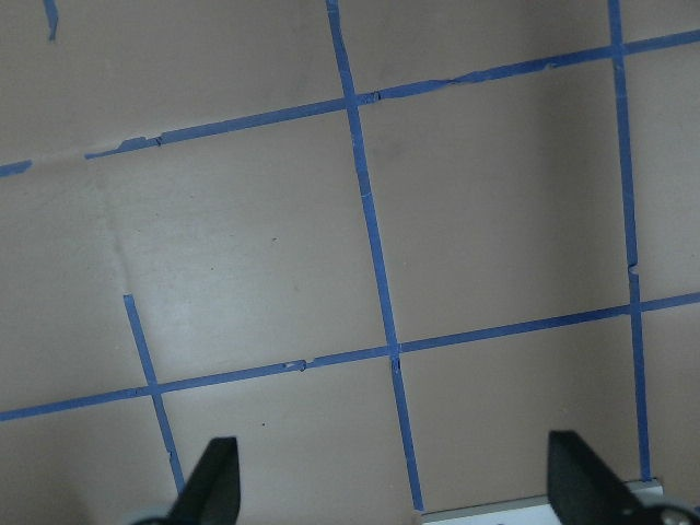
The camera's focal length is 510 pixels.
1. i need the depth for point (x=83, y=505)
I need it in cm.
It's about 55.6 cm away.
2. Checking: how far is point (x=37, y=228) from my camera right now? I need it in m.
Estimated at 0.489 m.
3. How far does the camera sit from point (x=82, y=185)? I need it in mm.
Looks like 480 mm.
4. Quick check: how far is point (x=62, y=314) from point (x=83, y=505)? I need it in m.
Approximately 0.221 m.
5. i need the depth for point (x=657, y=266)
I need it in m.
That's 0.489 m.
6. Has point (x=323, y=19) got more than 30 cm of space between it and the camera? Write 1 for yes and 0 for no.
1
